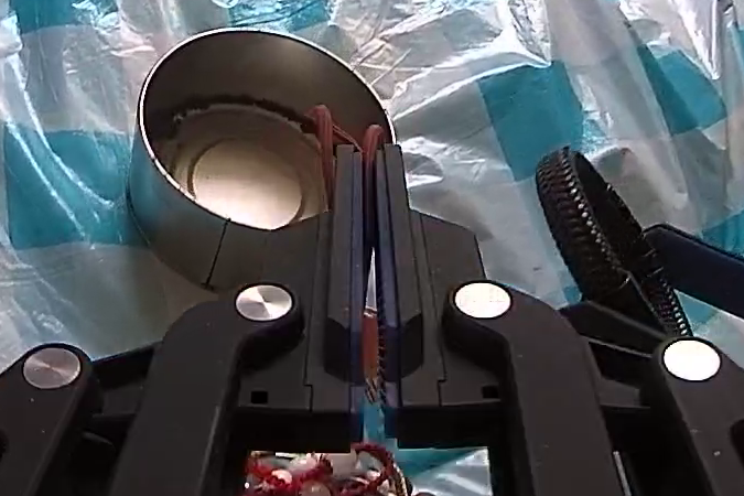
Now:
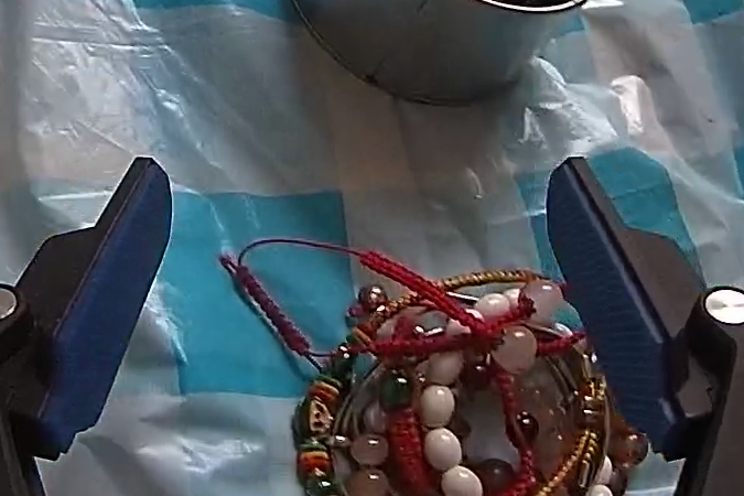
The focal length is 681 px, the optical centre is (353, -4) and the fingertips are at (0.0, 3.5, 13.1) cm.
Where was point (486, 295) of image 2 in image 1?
[294, 460]
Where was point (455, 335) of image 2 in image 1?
[266, 491]
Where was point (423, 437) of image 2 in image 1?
out of view
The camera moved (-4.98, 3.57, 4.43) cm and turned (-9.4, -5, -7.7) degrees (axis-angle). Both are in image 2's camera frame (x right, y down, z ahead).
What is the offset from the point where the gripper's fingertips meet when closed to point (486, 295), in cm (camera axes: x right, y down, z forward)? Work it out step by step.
Match in image 1: (294, 460)
Lens distortion: too large to triangulate
Depth ≈ 15.0 cm
Right of the camera ≈ 3.2 cm
Down from the camera ≈ 7.2 cm
Offset = (right, down, depth) − fingertips = (3.2, 7.2, 15.0) − (0.0, 3.5, 13.1) = (3.2, 3.7, 1.9) cm
If I closed now, would that point be between the fingertips? no
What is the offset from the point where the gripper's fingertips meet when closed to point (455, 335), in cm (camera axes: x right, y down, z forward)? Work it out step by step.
Match in image 1: (266, 491)
Lens distortion: too large to triangulate
Depth ≈ 13.5 cm
Right of the camera ≈ 2.2 cm
Down from the camera ≈ 7.5 cm
Offset = (right, down, depth) − fingertips = (2.2, 7.5, 13.5) − (0.0, 3.5, 13.1) = (2.2, 4.0, 0.4) cm
If I closed now, would that point be between the fingertips? no
